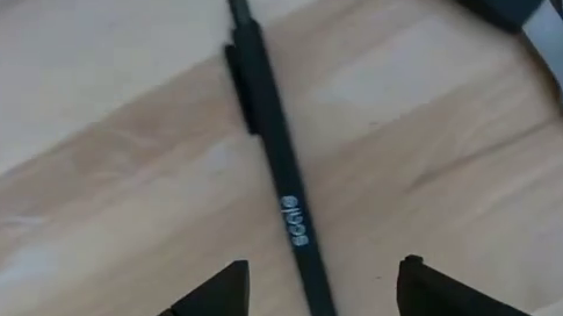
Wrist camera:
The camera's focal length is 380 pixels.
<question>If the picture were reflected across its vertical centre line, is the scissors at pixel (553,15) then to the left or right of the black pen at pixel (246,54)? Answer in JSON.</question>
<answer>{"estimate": "left"}</answer>
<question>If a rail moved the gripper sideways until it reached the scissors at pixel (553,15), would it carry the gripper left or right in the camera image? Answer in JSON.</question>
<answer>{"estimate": "right"}</answer>
